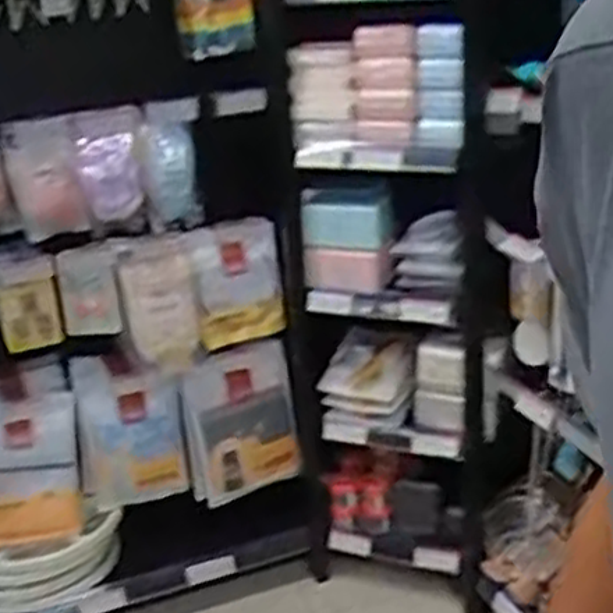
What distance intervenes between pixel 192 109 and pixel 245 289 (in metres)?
0.374

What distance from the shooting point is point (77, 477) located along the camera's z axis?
181.6 centimetres

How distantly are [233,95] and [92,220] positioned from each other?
341 millimetres

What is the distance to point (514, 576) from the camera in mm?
1754

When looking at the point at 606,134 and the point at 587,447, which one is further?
the point at 587,447

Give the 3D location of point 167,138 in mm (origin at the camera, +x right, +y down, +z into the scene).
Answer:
(-251, -304, 1666)

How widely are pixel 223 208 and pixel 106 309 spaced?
296 millimetres

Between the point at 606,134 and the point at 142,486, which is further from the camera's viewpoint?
the point at 142,486

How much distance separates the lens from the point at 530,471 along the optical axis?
1.771 m

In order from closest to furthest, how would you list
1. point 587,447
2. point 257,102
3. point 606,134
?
point 606,134 < point 587,447 < point 257,102

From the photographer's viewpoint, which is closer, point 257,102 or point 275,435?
point 257,102

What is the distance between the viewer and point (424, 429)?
5.905ft

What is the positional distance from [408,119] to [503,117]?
0.158 metres

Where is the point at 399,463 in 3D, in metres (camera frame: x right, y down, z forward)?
(0.202, 0.343, 2.015)

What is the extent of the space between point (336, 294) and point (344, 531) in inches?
20.26

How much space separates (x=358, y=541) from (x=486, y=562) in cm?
28.5

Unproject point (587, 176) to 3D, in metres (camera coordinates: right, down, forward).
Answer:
(0.100, -0.046, 0.330)

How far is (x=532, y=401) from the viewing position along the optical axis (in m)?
1.563

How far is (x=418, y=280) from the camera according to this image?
175.5 centimetres

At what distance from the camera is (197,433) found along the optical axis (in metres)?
1.868

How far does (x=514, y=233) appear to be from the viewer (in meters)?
1.543

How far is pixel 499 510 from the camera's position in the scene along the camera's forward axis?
5.841ft

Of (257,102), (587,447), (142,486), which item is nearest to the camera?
(587,447)
